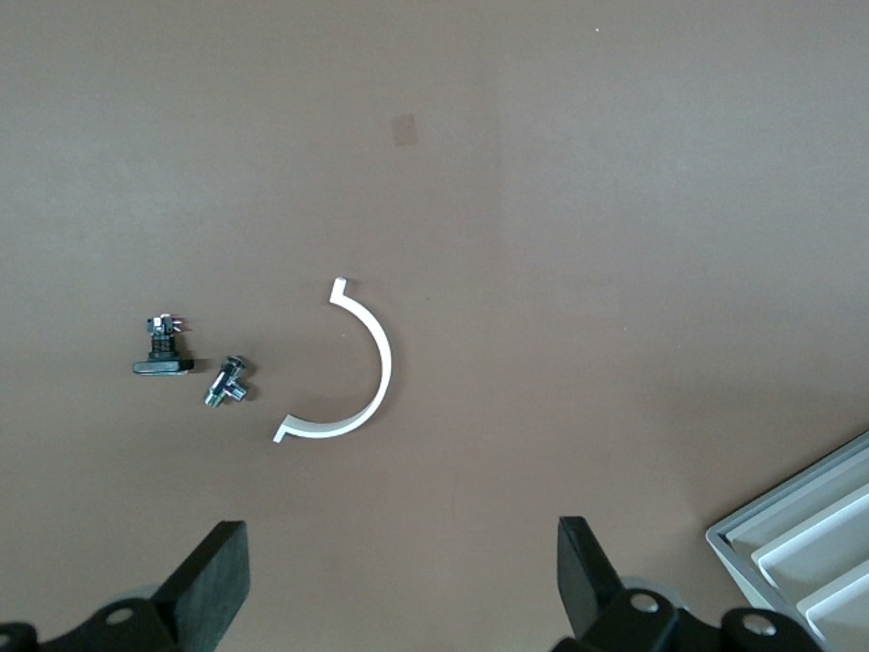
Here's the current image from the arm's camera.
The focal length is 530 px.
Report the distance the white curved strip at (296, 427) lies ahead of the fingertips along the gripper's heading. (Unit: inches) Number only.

16.2

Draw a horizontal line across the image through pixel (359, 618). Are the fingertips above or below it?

above

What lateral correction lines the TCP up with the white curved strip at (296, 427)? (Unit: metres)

left: 0.148

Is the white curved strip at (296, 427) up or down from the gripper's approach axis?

down

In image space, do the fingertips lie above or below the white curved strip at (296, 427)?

below

